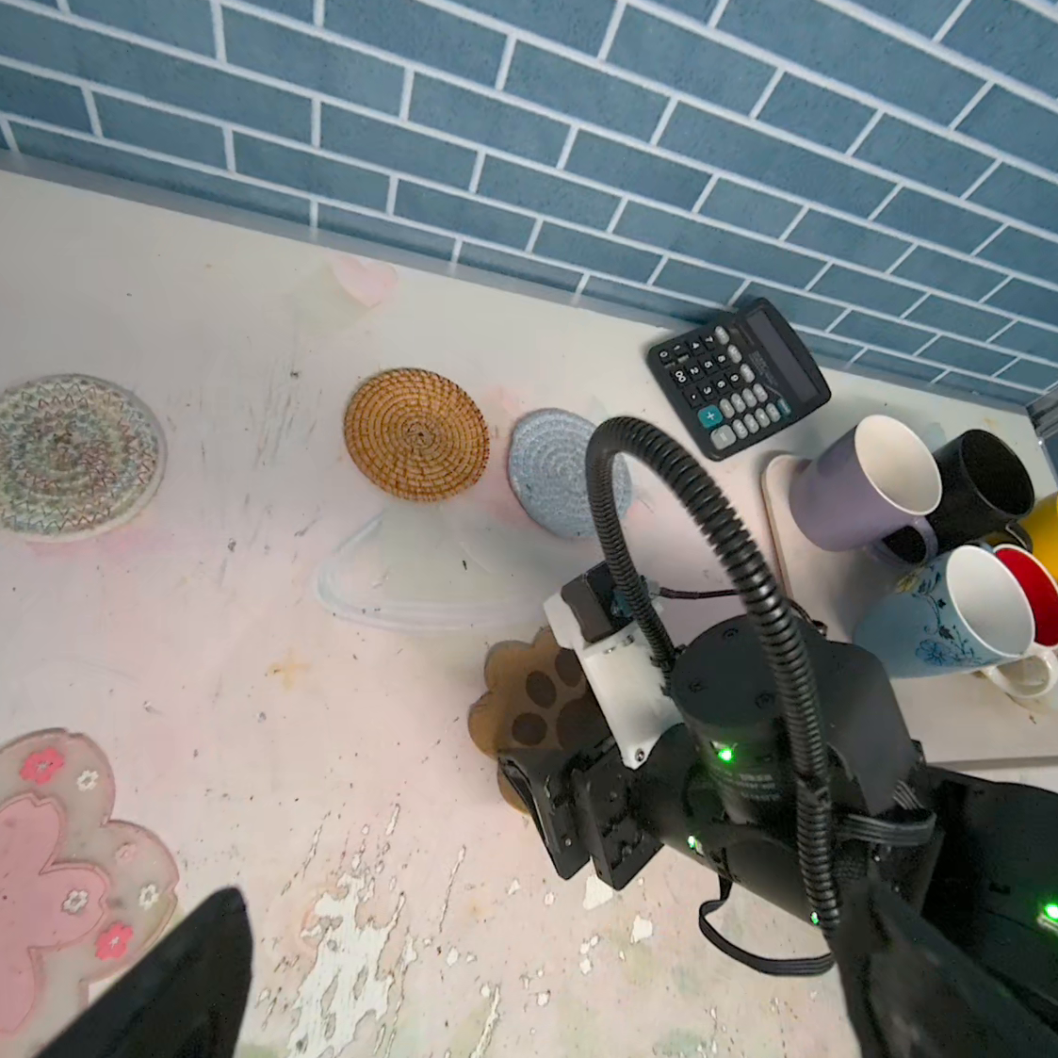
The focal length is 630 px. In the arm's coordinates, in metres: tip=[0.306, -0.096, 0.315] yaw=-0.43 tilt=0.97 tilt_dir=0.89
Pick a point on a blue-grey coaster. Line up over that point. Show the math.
Blue-grey coaster: at (549, 439)
Where the gripper would land: (341, 887)
Offset right in the picture ≈ 0.121 m
Offset up in the picture ≈ 0.300 m
Picture right, in the arm's axes = (cos(yaw), sin(yaw)) = (cos(-0.43), sin(-0.43)) = (0.909, -0.417)
Picture up, in the arm's axes = (-sin(yaw), cos(yaw)) = (0.417, 0.909)
Move = offset right × picture right + offset up × picture up = 0.121 × (0.909, -0.417) + 0.300 × (0.417, 0.909) = (0.235, 0.222) m
Goal = tip + move = (0.306, -0.096) + (0.235, 0.222) = (0.541, 0.126) m
Distance to move = √(0.235² + 0.222²) = 0.323 m
Lined up already (within 0.02 m)? 0.323 ≥ 0.02, so no
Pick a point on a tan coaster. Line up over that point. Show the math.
Tan coaster: at (417, 435)
Where the gripper would land: (341, 887)
Offset right in the picture ≈ 0.016 m
Offset up in the picture ≈ 0.278 m
Picture right, in the arm's axes = (cos(yaw), sin(yaw)) = (cos(-0.43), sin(-0.43)) = (0.909, -0.417)
Picture up, in the arm's axes = (-sin(yaw), cos(yaw)) = (0.417, 0.909)
Move = offset right × picture right + offset up × picture up = 0.016 × (0.909, -0.417) + 0.278 × (0.417, 0.909) = (0.130, 0.246) m
Goal = tip + move = (0.306, -0.096) + (0.130, 0.246) = (0.436, 0.150) m
Distance to move = √(0.130² + 0.246²) = 0.278 m
Lined up already (within 0.02 m)? 0.278 ≥ 0.02, so no
